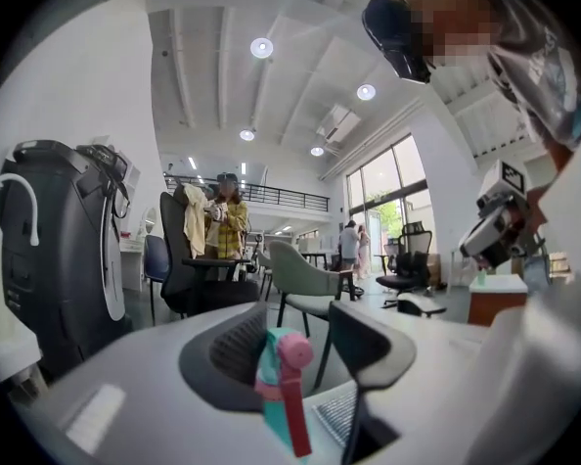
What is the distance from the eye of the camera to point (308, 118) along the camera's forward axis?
15.625ft

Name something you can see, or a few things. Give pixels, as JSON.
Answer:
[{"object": "spray bottle", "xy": [271, 399]}]

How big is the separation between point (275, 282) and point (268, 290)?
1501mm

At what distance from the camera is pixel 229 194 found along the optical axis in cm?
134.5

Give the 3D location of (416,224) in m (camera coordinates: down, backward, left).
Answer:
(-0.092, -1.532, -1.615)

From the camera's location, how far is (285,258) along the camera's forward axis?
0.715 metres

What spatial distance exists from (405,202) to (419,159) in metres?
1.336

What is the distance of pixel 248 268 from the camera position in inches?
107.97

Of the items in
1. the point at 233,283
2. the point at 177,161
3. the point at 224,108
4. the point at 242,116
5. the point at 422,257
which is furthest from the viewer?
the point at 177,161

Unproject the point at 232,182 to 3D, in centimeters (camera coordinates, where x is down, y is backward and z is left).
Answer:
(-48.4, -133.2, 56.9)

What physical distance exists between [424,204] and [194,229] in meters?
4.943

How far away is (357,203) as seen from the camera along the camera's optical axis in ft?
18.329

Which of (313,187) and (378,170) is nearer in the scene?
(378,170)

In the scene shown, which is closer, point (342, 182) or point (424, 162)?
point (424, 162)

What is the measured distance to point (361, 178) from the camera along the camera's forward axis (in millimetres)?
5331

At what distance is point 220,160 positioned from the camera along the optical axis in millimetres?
6127

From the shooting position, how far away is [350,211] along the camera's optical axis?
5.861m

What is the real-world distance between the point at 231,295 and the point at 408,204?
16.219ft
